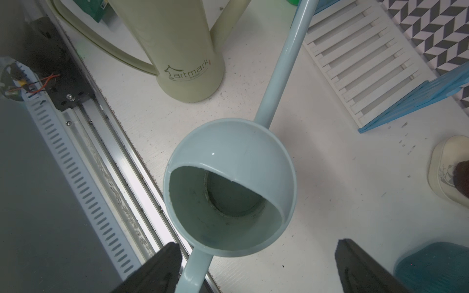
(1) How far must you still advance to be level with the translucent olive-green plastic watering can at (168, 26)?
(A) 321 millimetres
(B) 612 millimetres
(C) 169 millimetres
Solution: C
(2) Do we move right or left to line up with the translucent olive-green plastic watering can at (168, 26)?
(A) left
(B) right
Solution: A
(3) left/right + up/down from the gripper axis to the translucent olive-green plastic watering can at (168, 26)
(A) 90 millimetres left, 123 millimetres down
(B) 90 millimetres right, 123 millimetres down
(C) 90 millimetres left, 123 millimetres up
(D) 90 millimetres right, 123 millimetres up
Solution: C
